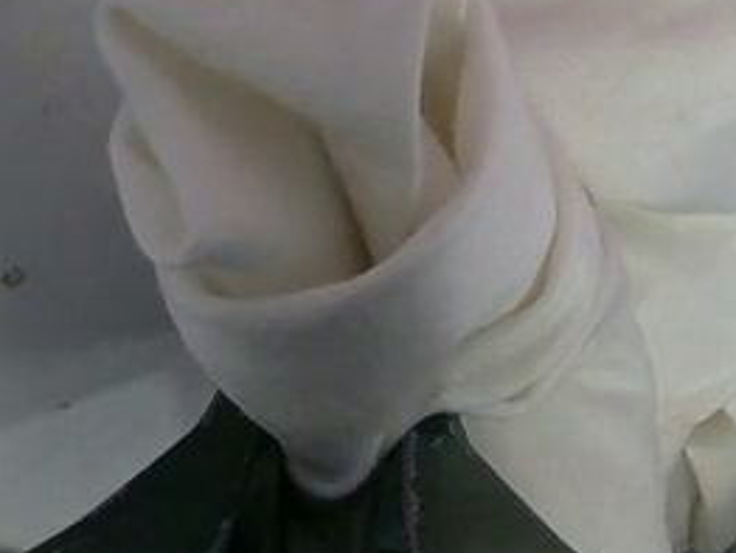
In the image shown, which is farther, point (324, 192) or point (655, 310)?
point (655, 310)

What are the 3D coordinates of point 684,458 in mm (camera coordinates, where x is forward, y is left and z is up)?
(211, -61, -35)

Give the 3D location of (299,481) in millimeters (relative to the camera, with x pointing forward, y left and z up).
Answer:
(100, 6, -19)

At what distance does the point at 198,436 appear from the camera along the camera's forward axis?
10.8 cm

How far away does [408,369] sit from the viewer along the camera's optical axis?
0.384ft

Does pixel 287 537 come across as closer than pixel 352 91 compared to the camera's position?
Yes

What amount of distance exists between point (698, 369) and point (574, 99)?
6.8 centimetres

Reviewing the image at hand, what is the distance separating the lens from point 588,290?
14.2 centimetres

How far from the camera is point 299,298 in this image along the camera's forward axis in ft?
0.358

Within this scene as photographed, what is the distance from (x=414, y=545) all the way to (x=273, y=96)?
50 millimetres

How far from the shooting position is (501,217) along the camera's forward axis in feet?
0.390

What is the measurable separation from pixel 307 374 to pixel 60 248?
3.7 centimetres

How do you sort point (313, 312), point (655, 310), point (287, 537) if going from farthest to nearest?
1. point (655, 310)
2. point (313, 312)
3. point (287, 537)

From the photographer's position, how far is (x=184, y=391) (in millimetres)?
155

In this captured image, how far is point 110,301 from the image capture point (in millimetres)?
139

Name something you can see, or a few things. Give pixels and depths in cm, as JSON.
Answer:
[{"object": "t-shirt", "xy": [346, 234], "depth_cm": 11.6}]

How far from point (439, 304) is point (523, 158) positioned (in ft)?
0.066

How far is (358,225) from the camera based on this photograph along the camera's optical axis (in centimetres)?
11.7
